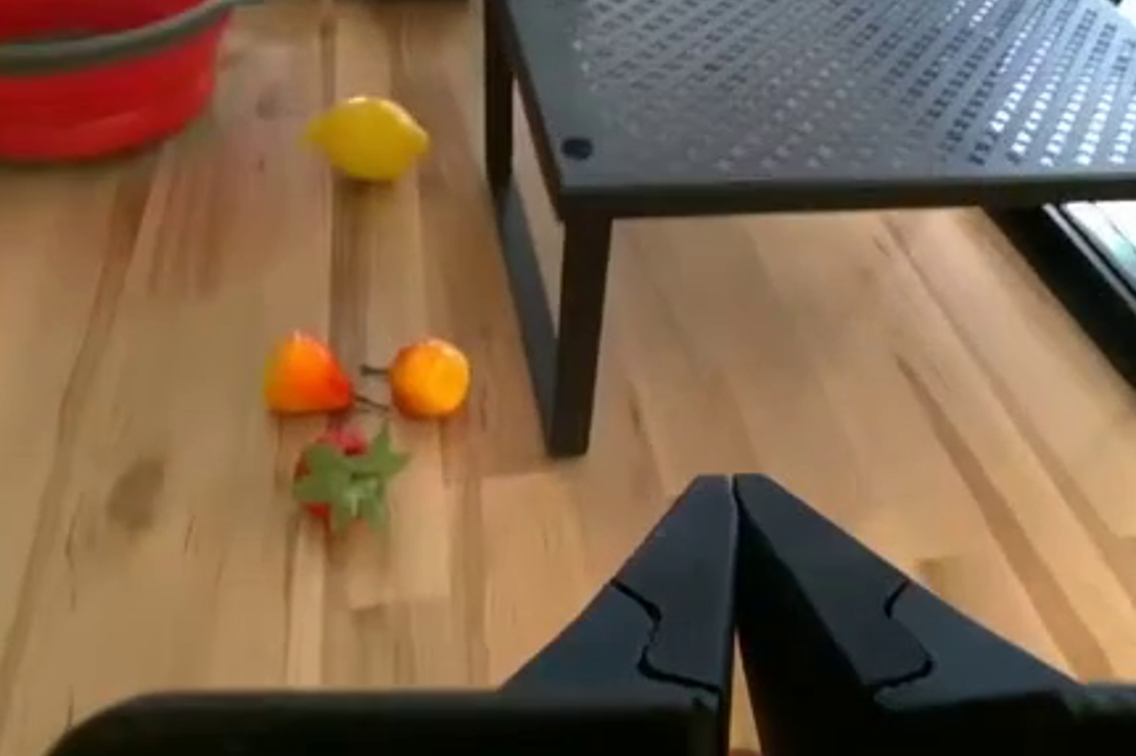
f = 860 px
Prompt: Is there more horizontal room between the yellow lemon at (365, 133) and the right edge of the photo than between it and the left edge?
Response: yes

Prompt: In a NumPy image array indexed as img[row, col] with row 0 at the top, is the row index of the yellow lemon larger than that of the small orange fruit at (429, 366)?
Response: no

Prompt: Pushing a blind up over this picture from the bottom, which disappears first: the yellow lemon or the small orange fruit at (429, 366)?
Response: the small orange fruit

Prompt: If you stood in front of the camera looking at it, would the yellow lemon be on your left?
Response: no

